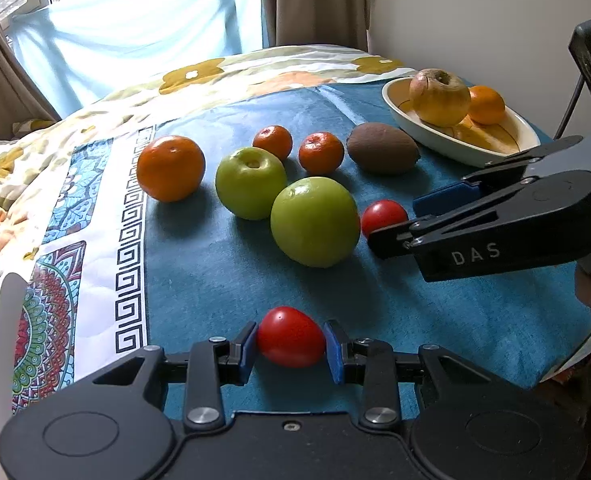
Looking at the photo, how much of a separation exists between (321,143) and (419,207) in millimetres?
99

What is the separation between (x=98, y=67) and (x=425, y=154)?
5.379 ft

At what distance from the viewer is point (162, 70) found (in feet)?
4.233

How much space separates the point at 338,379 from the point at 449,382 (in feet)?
0.143

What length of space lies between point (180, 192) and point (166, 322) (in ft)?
0.364

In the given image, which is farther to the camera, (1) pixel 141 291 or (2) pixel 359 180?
(2) pixel 359 180

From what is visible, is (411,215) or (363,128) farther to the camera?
(363,128)

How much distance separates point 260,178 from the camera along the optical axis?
19.9 centimetres

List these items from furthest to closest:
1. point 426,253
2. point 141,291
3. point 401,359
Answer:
point 141,291, point 426,253, point 401,359

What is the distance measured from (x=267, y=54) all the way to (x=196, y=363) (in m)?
1.285

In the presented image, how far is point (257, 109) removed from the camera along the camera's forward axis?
362 mm

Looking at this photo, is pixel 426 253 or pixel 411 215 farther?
pixel 411 215

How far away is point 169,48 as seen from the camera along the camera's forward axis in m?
1.226

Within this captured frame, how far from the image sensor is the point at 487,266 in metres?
0.104

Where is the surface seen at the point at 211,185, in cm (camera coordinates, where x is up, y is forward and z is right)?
(5.0, 26.3, -7.6)

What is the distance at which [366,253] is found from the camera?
8.03 inches

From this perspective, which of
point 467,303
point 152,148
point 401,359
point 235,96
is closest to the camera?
point 401,359

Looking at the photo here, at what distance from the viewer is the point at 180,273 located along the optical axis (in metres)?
0.201

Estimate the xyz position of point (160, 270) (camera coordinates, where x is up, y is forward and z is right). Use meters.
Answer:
(-0.021, 0.203, -0.099)

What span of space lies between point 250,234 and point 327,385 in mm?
121

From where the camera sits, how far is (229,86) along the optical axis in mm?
902

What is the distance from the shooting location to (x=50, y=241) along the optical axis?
0.230 metres

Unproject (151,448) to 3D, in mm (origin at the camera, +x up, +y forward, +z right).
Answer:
(-41, 44, -29)
